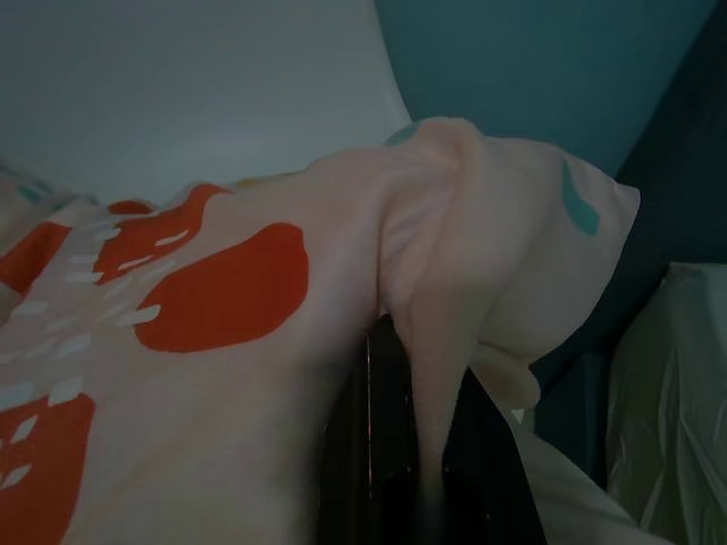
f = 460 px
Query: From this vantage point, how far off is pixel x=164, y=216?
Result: ~170 mm.
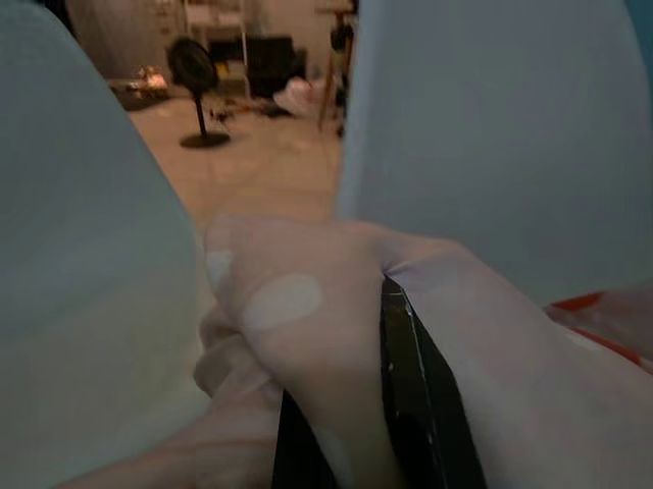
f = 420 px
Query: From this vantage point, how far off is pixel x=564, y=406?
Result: ~86 mm.
